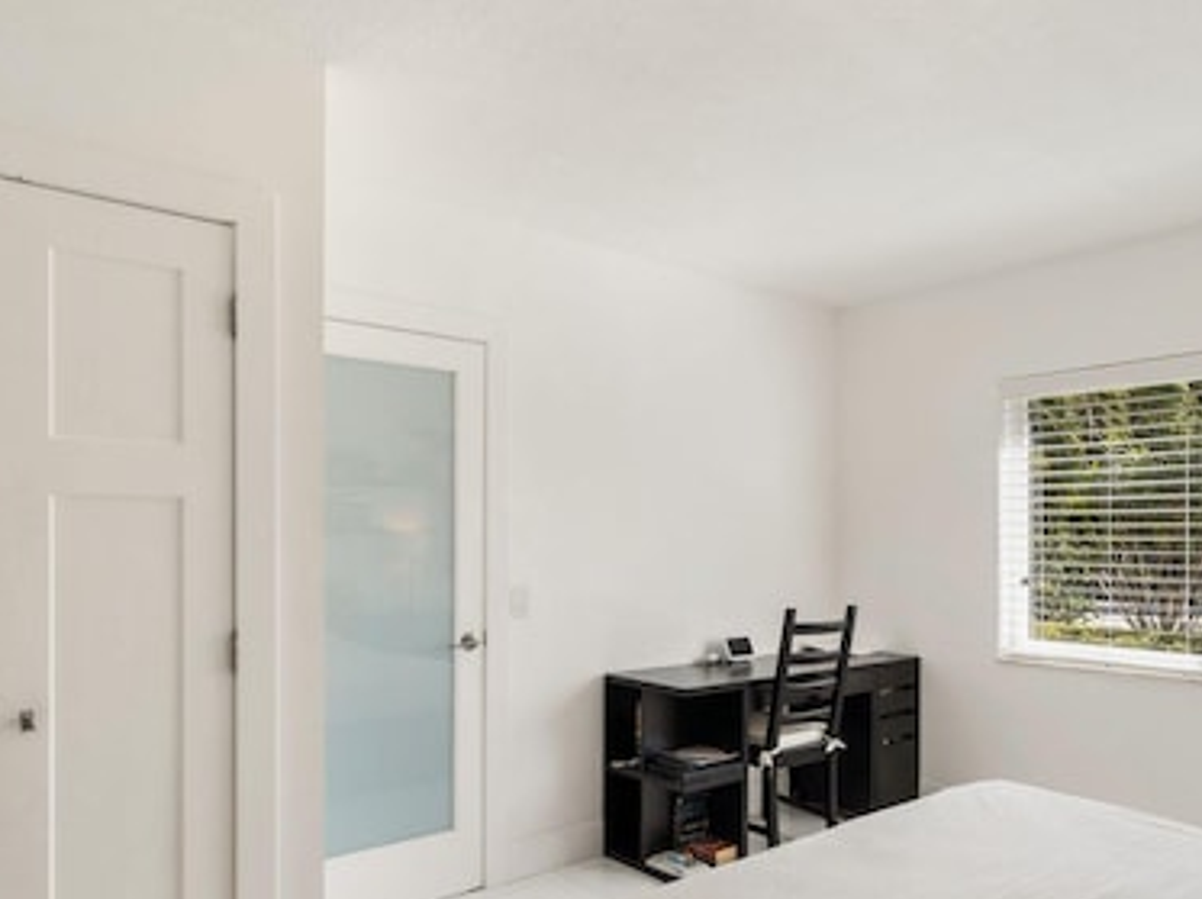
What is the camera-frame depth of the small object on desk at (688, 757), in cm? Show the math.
Opposite edges: (648, 766), (737, 752)
Physical span parallel to the image plane ≈ 33.8 cm
Span in pixels = sqrt((737 - 648)^2 + (766 - 752)^2) = 90 px
Focal length ≈ 980 px
Depth = focal length * physical span / span in pixels = 980 * 33.8 / 90 = 368.0 cm
